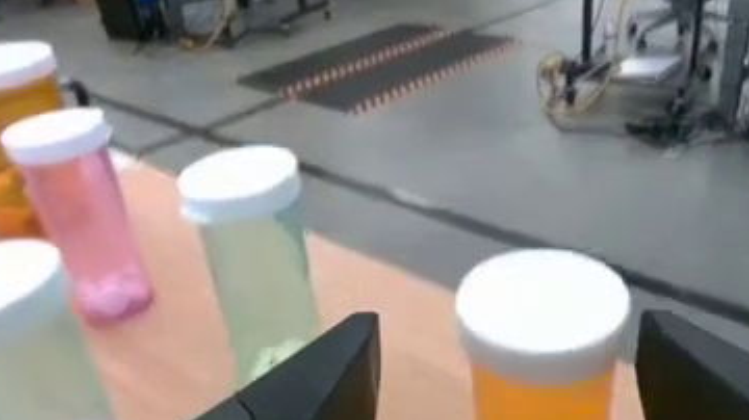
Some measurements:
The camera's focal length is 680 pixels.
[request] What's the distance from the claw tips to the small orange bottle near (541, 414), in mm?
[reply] Around 12 millimetres
